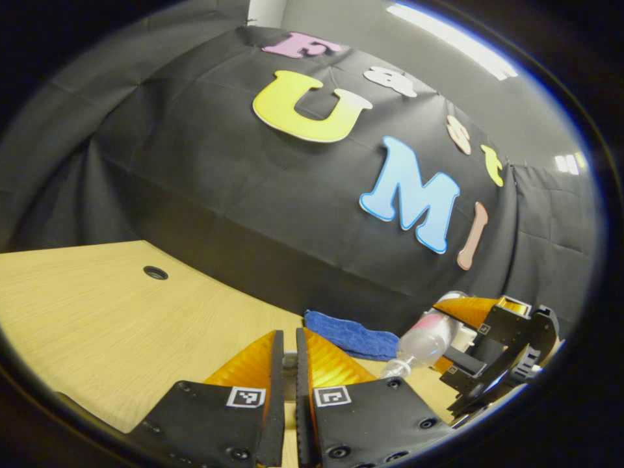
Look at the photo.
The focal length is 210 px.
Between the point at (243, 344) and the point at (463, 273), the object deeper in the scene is the point at (463, 273).
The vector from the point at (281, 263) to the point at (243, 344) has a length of 278 millimetres.
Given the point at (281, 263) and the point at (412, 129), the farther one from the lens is the point at (412, 129).
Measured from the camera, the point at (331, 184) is 553 millimetres away.
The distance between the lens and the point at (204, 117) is 454 millimetres.
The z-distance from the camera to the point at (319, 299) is 549 millimetres.
